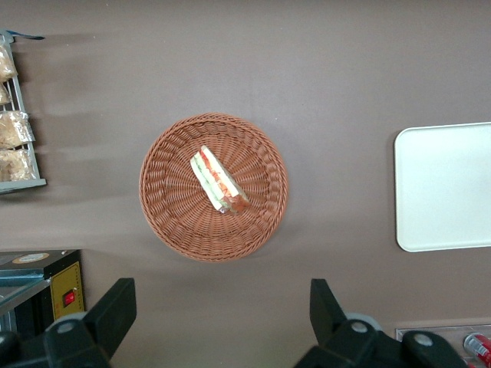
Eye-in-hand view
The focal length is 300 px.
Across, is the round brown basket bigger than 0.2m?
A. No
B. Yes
B
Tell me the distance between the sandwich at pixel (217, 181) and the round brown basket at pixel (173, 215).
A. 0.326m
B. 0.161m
B
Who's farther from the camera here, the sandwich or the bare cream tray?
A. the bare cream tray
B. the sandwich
A
